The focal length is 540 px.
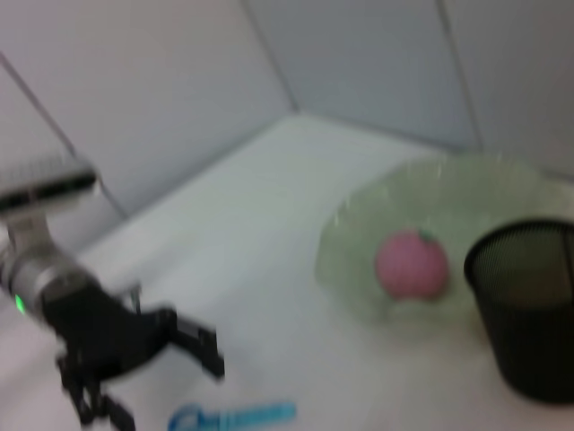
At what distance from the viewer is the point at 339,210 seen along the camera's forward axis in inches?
21.71

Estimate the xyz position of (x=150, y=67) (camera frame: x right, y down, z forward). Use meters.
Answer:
(-0.218, -0.228, 0.834)

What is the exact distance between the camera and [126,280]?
28.66 inches

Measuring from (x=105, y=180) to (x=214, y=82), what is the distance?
0.24 metres

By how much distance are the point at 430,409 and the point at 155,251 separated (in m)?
0.47

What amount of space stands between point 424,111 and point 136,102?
0.45 m

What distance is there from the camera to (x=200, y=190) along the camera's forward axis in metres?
0.86

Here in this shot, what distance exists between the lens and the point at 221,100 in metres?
0.90

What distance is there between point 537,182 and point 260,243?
0.32 metres

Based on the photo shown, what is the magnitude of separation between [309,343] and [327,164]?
1.057 ft

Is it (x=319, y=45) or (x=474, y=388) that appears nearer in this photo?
(x=474, y=388)

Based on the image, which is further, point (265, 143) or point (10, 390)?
point (265, 143)

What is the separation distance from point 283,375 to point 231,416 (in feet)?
0.18

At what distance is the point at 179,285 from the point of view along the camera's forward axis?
0.67 metres

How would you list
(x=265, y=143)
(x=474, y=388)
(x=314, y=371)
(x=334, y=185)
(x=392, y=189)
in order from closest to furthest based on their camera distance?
1. (x=474, y=388)
2. (x=314, y=371)
3. (x=392, y=189)
4. (x=334, y=185)
5. (x=265, y=143)

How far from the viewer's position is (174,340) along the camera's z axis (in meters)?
0.42

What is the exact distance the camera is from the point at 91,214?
2.857ft

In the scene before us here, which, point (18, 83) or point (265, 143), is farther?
point (265, 143)

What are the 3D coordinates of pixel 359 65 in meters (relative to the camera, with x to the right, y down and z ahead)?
(0.085, -0.196, 0.702)

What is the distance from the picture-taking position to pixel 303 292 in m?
0.56

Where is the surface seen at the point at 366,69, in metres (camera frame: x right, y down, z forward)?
(0.093, -0.188, 0.695)

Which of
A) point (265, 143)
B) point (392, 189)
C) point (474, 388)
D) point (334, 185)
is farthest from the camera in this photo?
point (265, 143)

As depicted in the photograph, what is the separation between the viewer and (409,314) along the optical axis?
0.48 meters
